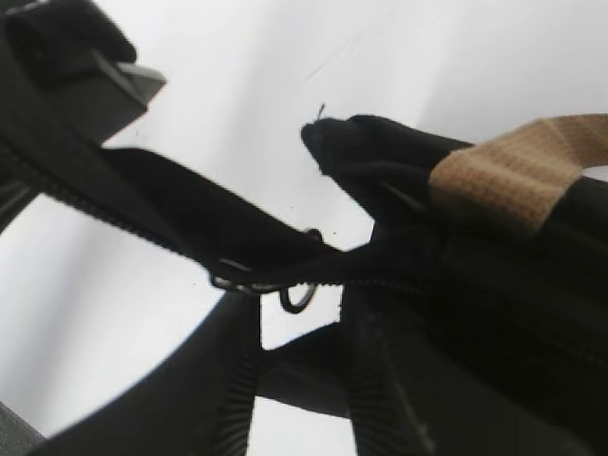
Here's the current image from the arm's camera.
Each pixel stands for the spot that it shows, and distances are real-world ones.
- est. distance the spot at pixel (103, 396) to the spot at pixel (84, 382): 22mm
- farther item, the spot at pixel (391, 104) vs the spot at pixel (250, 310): the spot at pixel (391, 104)
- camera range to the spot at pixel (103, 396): 369mm
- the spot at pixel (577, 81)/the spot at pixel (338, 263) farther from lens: the spot at pixel (577, 81)
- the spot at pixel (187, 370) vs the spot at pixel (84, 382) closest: the spot at pixel (187, 370)
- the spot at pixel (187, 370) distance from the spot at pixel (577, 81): 263mm
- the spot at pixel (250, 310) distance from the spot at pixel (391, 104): 227mm
